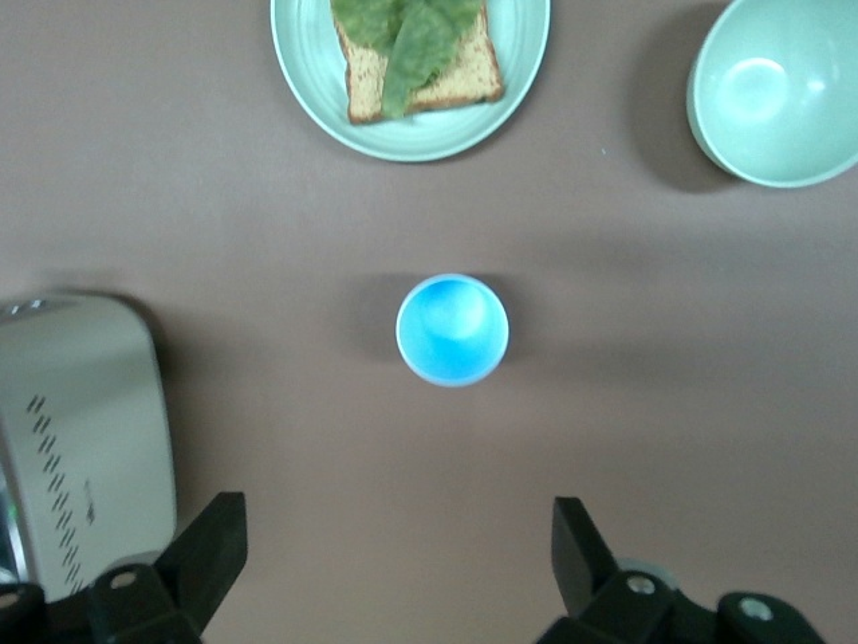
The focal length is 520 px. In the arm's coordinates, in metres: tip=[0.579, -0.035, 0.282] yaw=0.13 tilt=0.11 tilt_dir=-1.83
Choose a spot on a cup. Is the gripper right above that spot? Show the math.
Cup: at (451, 321)
Going straight down, the gripper lands at: (434, 342)
Offset right in the picture ≈ 0.014 m
Offset up in the picture ≈ 0.015 m
Picture right, in the arm's axes = (cos(yaw), sin(yaw)) = (cos(0.13), sin(0.13)) = (0.992, 0.130)
Picture up, in the arm's axes = (-sin(yaw), cos(yaw)) = (-0.130, 0.992)
Move = offset right · picture right + offset up · picture up = 0.014 · (0.992, 0.130) + 0.015 · (-0.130, 0.992) = (0.012, 0.017) m
New position = tip + move = (0.579, -0.035) + (0.012, 0.017) = (0.591, -0.018) m
Length of the move = √(0.012² + 0.017²) = 0.021 m
Lined up (within 0.02 m)? 0.021 ≥ 0.02, so no
